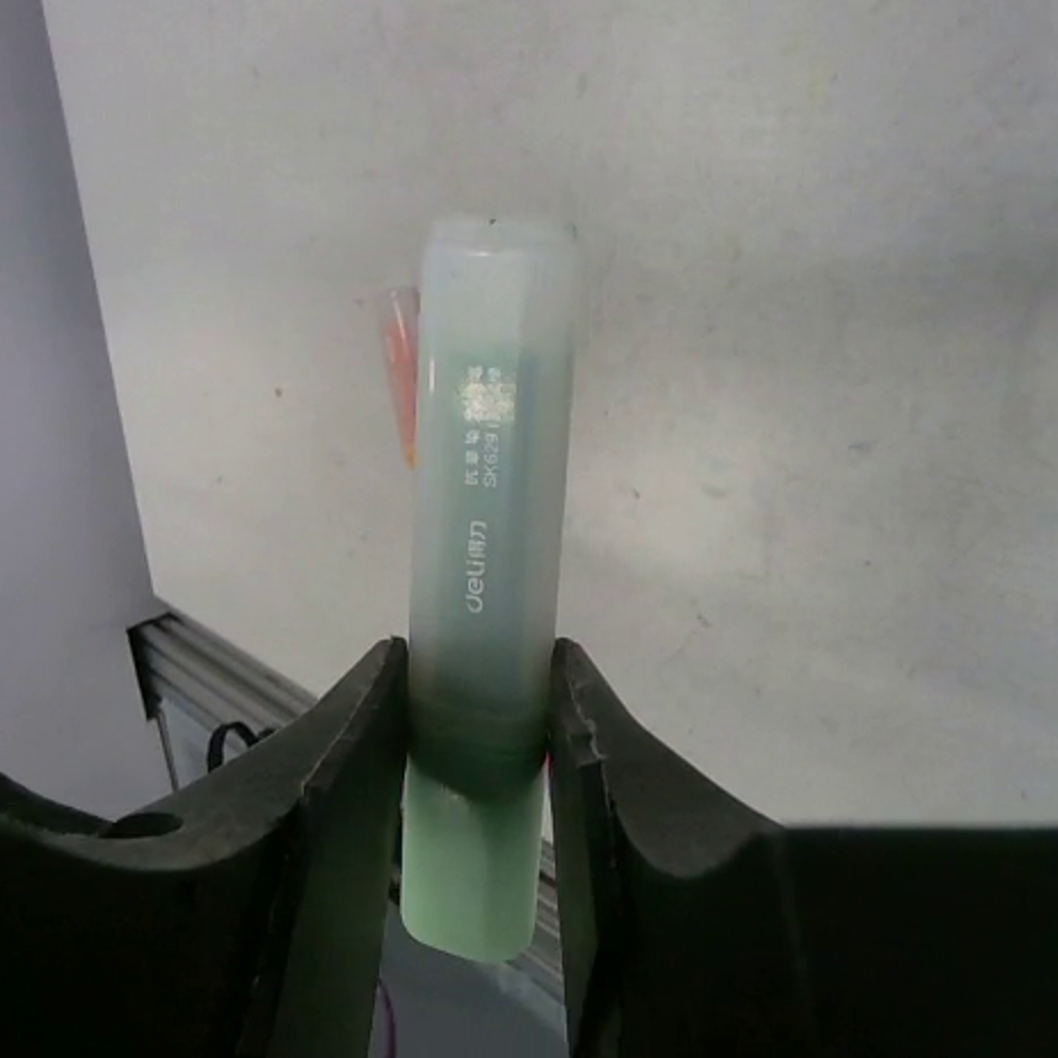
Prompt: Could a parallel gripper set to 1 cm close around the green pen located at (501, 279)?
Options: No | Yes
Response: No

